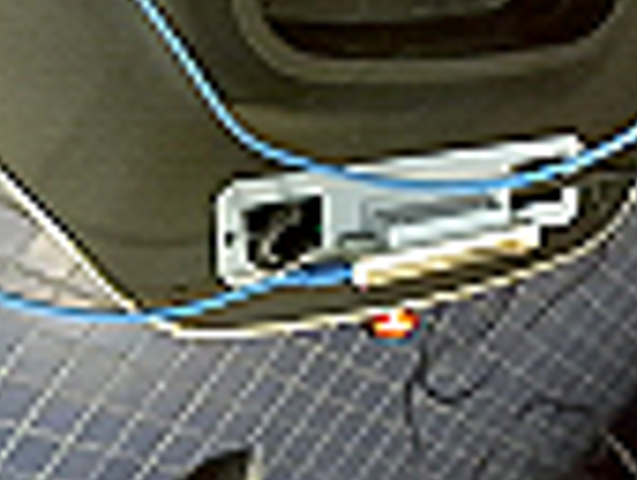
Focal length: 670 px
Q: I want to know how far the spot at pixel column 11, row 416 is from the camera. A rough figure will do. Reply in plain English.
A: In this image, the depth of the spot at pixel column 11, row 416 is roughly 68 cm.
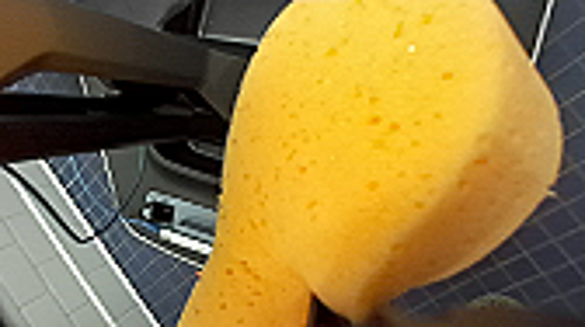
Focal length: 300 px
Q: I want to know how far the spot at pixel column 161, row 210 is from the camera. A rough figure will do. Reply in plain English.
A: In this image, the depth of the spot at pixel column 161, row 210 is roughly 45 cm.
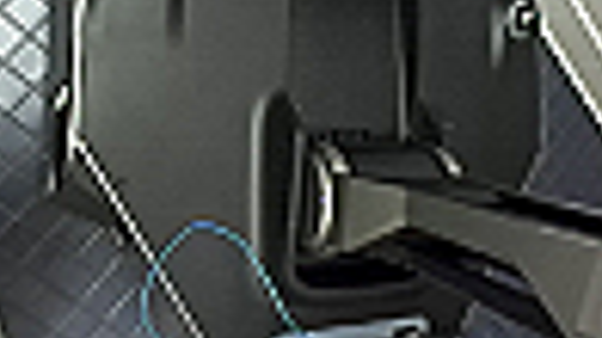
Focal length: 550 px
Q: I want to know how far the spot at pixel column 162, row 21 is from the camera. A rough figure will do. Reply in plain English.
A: In this image, the depth of the spot at pixel column 162, row 21 is roughly 57 cm.
